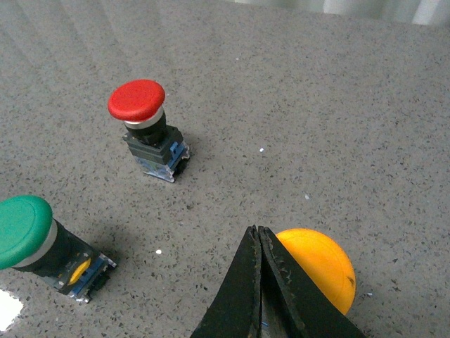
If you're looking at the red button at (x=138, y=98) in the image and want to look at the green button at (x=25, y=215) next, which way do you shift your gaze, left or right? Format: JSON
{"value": "left"}
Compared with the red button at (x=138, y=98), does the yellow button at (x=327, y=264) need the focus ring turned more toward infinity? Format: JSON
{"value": "no"}
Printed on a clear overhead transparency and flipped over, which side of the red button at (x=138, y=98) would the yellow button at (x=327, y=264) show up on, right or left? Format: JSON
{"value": "left"}
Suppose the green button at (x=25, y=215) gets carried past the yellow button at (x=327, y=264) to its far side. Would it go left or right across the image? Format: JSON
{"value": "right"}
